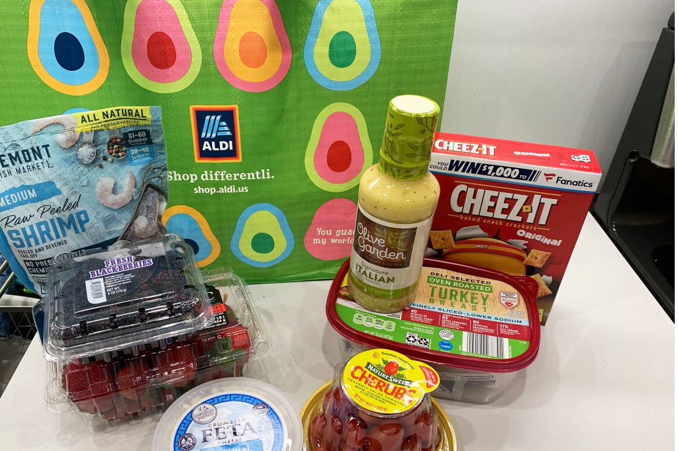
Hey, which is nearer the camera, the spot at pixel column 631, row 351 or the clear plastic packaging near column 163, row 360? The clear plastic packaging near column 163, row 360 is the nearer one.
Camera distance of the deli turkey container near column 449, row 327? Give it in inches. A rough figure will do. Roughly 29 in.
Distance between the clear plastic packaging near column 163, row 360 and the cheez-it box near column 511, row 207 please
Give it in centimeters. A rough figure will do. That's roughly 35 cm.
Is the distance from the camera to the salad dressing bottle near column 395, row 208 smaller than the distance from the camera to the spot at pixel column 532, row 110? Yes
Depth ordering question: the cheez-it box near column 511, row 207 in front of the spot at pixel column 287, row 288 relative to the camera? Yes
